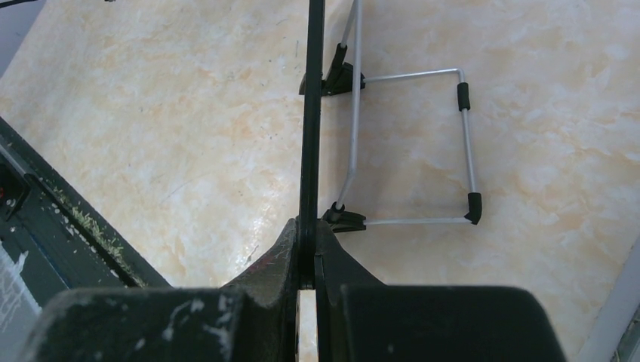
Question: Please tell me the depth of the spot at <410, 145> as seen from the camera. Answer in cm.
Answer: About 32.0 cm

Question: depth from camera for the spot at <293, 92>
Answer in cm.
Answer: About 39.4 cm

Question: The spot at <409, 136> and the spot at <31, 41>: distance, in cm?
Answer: About 88.2 cm

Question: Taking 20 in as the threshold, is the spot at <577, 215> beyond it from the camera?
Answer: No

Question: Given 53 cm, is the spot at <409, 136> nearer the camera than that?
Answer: Yes

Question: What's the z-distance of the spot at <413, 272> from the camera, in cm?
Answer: About 29.0 cm

